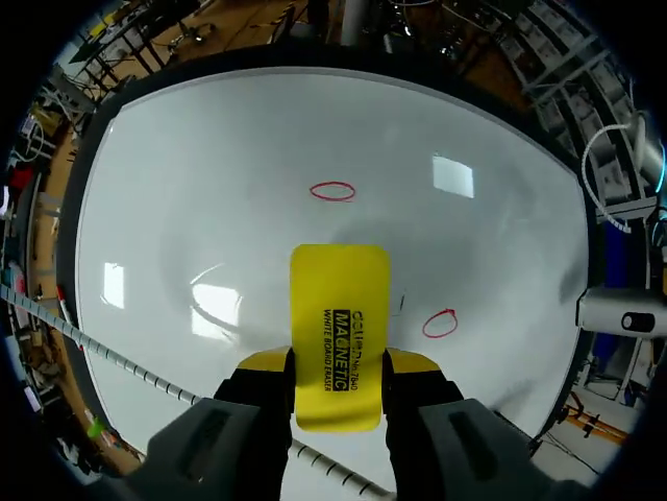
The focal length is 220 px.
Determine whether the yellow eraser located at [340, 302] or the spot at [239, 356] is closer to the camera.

the yellow eraser located at [340, 302]

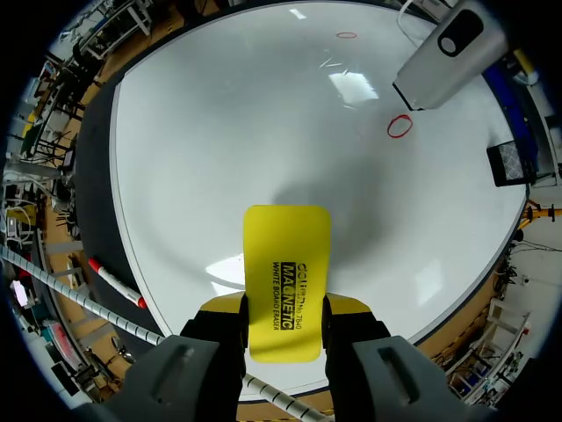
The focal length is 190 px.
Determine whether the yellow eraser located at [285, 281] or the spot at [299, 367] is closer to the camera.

the yellow eraser located at [285, 281]

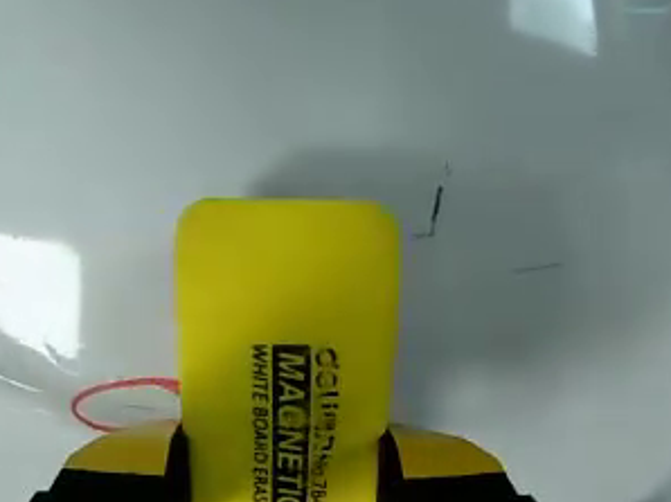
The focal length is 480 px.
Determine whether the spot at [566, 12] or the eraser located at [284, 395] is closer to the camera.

the eraser located at [284, 395]

